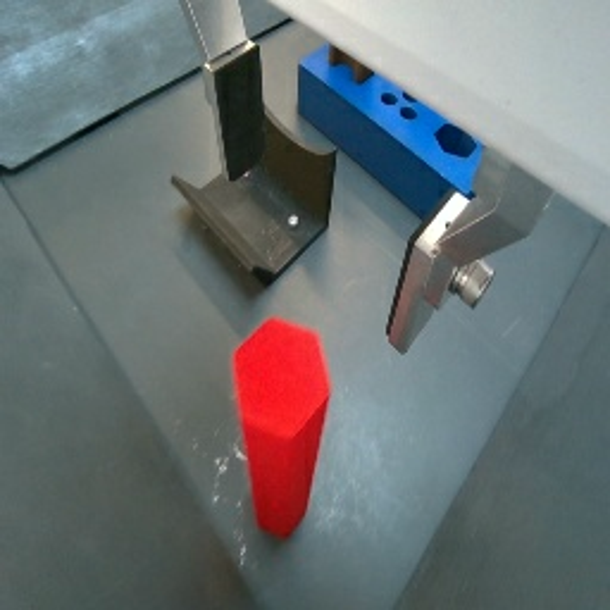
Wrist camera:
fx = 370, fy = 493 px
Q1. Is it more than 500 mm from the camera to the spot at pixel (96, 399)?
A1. No.

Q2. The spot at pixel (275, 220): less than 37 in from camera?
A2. Yes.

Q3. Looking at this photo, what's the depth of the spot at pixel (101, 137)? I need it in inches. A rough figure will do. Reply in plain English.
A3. From where the picture was taken, the spot at pixel (101, 137) is about 17 in away.

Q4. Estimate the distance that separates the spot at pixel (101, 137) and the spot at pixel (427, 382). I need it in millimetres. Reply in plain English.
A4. Measured in 3D, the distance from the spot at pixel (101, 137) to the spot at pixel (427, 382) is 419 mm.

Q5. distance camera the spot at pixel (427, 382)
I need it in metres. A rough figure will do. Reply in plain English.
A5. The estimated depth of the spot at pixel (427, 382) from the camera is 0.32 m.

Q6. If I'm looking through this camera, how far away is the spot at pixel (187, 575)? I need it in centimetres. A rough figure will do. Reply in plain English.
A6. The spot at pixel (187, 575) has a depth from the camera of 22 cm.

